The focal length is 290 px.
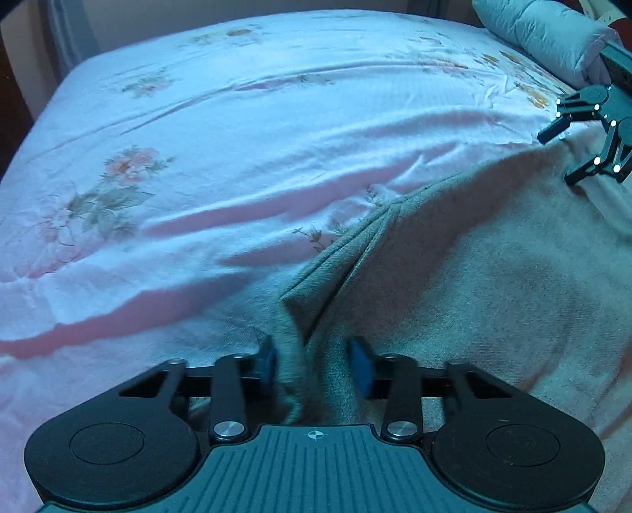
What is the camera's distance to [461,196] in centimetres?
18.8

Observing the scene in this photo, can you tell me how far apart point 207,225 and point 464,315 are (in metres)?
0.167

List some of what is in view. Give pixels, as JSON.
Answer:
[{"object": "rolled pale blanket", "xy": [537, 35]}]

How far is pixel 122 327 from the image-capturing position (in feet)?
0.462

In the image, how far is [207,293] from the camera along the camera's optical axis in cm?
15.8

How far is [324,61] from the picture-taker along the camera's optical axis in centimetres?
32.9

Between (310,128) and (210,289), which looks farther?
(310,128)

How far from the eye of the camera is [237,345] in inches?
5.74

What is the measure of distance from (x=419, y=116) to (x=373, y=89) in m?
0.069

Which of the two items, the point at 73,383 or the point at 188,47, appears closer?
the point at 73,383

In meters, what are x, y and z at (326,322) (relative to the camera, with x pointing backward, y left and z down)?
(-0.144, -0.005, 0.025)

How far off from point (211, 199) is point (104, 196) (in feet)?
0.332

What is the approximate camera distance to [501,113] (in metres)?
0.281

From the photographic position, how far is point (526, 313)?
0.156 meters

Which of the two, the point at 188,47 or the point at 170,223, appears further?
the point at 188,47

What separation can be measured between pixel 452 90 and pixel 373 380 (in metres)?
0.374

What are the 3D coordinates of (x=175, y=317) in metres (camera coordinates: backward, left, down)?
(-0.149, 0.077, 0.025)

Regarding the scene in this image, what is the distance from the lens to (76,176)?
8.03 inches
